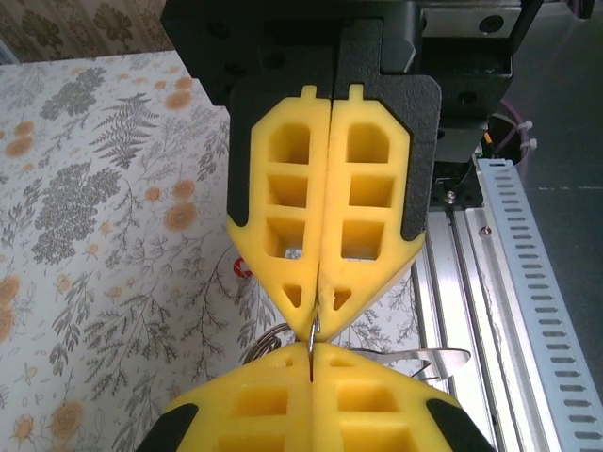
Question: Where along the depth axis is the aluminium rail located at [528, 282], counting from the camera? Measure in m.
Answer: 0.344 metres

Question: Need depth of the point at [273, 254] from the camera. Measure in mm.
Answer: 102 millimetres

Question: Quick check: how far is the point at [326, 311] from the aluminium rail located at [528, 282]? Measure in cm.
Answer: 32.7 centimetres

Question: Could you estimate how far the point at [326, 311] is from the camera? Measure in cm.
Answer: 9.2 centimetres

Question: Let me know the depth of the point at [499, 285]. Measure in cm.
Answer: 34.5 centimetres

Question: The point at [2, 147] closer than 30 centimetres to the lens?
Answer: no

